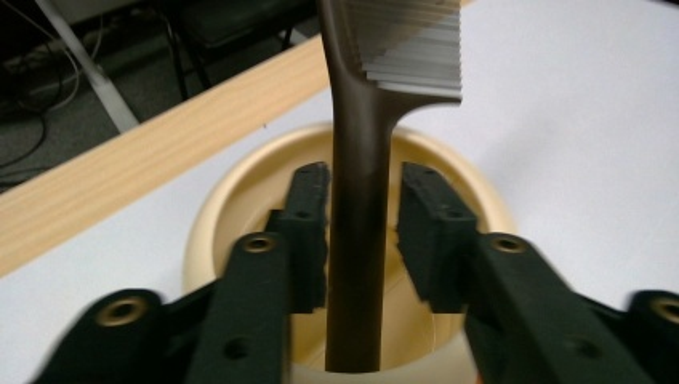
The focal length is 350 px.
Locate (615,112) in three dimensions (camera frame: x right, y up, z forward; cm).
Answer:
(20.8, 6.0, 26.0)

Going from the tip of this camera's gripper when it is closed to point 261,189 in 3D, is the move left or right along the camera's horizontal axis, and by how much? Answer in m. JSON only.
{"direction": "left", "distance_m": 0.038}

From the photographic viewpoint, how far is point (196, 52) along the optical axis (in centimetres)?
84.2

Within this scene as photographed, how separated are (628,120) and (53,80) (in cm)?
188.1

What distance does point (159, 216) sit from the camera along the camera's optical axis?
222mm

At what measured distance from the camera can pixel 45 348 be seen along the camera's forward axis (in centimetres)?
17.7

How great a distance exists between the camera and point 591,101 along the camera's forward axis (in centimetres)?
26.8

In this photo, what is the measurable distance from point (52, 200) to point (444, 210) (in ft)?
0.984

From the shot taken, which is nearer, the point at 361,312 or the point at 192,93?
the point at 361,312

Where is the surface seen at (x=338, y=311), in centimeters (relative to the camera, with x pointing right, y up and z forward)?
(0.0, -3.5, 10.3)

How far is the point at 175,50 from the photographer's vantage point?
3.277 feet

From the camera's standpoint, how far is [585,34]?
0.322 meters

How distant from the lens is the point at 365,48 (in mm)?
99

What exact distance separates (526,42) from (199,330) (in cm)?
35.9

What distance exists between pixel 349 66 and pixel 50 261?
221 mm

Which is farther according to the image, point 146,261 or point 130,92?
point 130,92

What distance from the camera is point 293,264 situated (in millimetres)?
80

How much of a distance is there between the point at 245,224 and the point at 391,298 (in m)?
0.093

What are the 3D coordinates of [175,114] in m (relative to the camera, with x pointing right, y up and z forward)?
(-0.148, 0.070, 0.312)

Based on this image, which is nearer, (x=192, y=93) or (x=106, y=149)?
(x=106, y=149)

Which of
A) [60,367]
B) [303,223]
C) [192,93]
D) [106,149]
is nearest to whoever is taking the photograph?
[60,367]

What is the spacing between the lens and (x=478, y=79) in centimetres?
28.7

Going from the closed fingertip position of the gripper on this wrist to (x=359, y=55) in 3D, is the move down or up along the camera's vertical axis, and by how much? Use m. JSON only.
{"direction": "up", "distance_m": 0.041}

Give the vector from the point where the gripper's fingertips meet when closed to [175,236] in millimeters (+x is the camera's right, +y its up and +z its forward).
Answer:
(-111, -25, 102)

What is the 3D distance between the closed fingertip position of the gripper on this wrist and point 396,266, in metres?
0.089

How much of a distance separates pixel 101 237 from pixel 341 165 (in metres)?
0.191

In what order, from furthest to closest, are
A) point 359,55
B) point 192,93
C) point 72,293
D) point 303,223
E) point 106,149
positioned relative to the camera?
point 192,93
point 106,149
point 72,293
point 359,55
point 303,223
